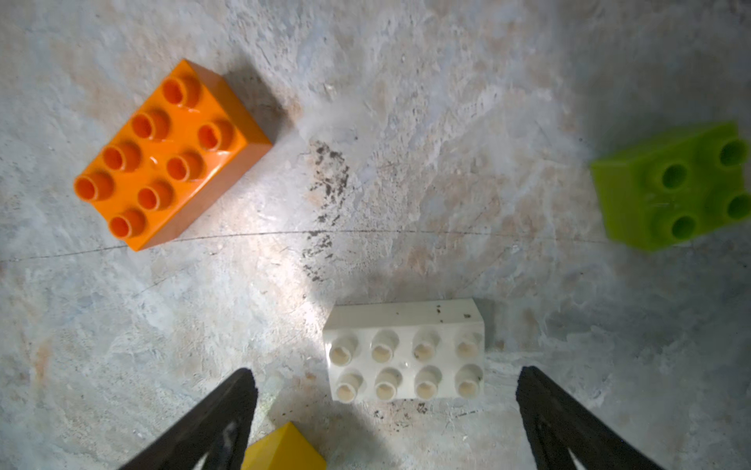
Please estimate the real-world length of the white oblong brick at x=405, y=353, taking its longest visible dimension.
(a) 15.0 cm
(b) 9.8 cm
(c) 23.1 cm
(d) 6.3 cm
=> d
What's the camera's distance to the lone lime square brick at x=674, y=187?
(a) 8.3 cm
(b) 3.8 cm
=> a
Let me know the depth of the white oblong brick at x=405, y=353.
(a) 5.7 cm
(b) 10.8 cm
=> b
